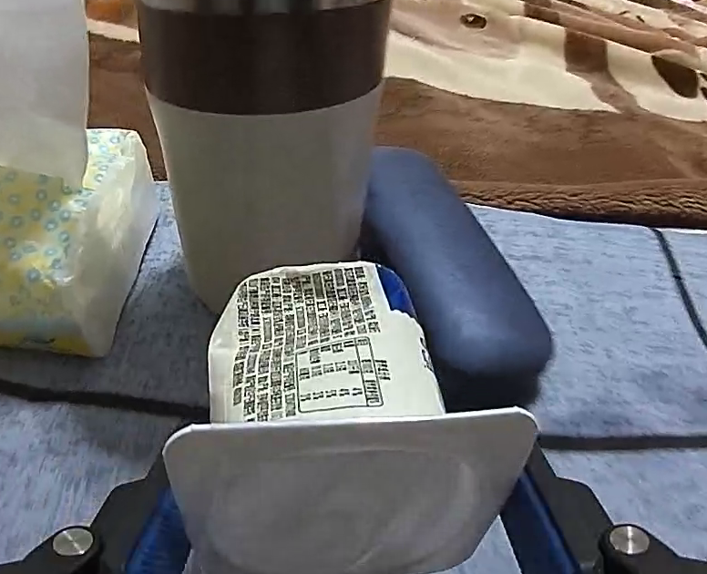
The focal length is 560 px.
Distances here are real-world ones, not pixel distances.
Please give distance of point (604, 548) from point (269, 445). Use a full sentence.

A straight line from point (604, 548) to point (269, 445) would be 5.4cm long.

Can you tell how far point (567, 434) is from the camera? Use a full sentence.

From where the picture was taken, point (567, 434) is about 18.4cm away.

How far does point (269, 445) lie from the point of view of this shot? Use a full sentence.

From the viewpoint of this photo, point (269, 445) is 8.3cm away.

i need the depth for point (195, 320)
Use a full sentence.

Along the camera's viewing axis, point (195, 320) is 21.4cm out.

